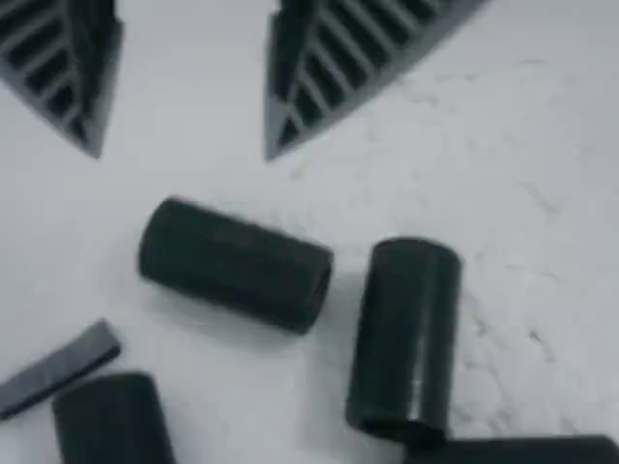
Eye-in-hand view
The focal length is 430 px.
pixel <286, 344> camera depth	20.8 cm
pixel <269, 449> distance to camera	22.6 cm
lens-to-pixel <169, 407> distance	21.4 cm
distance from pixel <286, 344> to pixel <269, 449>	6.2 cm
